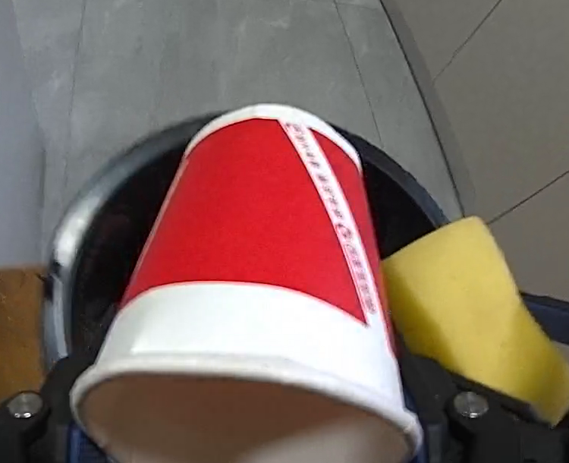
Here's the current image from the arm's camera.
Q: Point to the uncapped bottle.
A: not in this picture
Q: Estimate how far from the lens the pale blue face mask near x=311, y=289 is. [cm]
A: can't see any pale blue face mask
Q: does pixel x=398, y=146 exceed 200 cm in distance from the camera
A: no
